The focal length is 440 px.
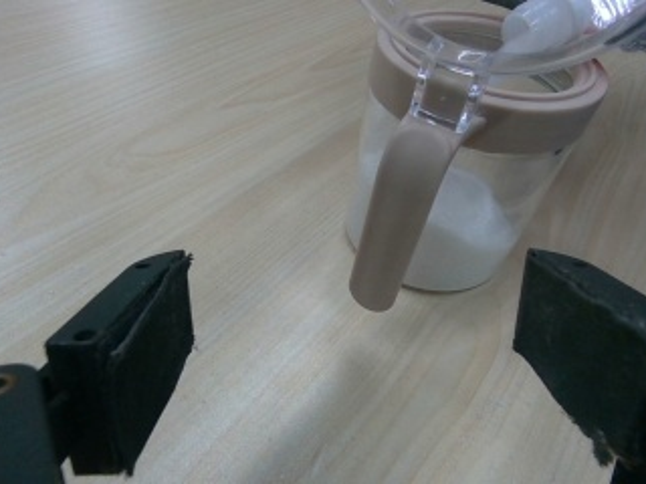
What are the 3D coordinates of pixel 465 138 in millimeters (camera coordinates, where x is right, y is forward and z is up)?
(40, 124, 29)

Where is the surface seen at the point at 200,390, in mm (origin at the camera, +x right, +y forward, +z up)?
(-42, 151, -52)

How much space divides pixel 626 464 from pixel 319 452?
9.4 centimetres

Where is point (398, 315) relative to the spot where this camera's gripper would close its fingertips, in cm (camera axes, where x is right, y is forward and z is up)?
(2.2, 7.0, -2.4)

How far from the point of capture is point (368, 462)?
0.14 meters

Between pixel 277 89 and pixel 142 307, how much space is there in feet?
0.84

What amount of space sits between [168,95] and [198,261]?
5.75 inches

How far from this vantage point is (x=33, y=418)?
0.179 feet

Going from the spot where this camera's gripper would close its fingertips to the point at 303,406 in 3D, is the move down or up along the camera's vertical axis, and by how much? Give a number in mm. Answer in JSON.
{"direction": "down", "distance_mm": 51}

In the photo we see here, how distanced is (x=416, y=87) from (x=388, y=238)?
0.143 ft

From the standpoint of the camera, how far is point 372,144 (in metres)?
0.17

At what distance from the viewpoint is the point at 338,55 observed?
1.182ft

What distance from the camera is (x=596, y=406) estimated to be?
72 millimetres

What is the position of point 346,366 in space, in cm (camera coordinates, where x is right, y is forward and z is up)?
(0.9, 16.4, -4.6)

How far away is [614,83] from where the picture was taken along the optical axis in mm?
361

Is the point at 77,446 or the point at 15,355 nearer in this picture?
the point at 77,446

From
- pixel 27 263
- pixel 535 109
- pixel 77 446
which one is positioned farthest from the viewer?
pixel 27 263

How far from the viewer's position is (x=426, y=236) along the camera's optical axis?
168 mm

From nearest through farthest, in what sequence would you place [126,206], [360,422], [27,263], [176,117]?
1. [360,422]
2. [27,263]
3. [126,206]
4. [176,117]

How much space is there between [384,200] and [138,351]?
78mm

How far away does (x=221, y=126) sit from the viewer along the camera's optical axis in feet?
0.87

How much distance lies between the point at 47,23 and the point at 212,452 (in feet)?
1.20

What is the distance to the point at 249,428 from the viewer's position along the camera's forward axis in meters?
0.14

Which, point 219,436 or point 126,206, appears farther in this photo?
point 126,206

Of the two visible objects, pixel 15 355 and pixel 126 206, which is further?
pixel 126 206

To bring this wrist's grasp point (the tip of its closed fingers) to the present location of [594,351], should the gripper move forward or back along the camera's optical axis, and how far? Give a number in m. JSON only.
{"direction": "back", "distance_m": 0.040}

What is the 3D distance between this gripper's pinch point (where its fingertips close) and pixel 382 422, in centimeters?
6.8
